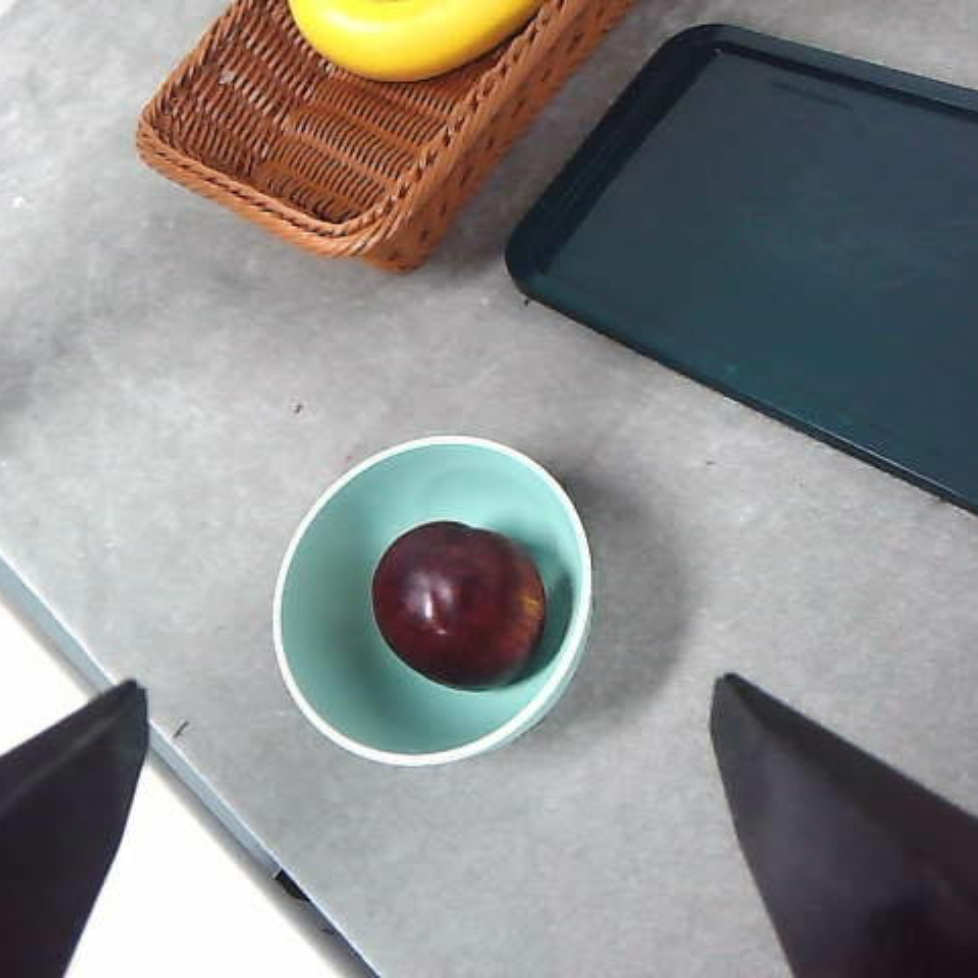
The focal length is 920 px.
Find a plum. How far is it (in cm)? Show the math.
Location: (459, 604)
Edge pixels: (371, 605), (545, 605)
Span in the image = 545 - 371 = 174 px
Actual span ≈ 6.3 cm
Depth = focal length · actual span / span in the image = 920 · 6.3 / 174 = 33.3 cm
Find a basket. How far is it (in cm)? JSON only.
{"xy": [314, 143], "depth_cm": 50.8}
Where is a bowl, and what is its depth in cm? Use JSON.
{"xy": [322, 653], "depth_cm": 35.1}
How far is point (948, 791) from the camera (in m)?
0.289
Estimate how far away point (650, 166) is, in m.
0.427
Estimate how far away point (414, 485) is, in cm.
37.2
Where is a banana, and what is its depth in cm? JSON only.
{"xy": [404, 31], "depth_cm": 45.7}
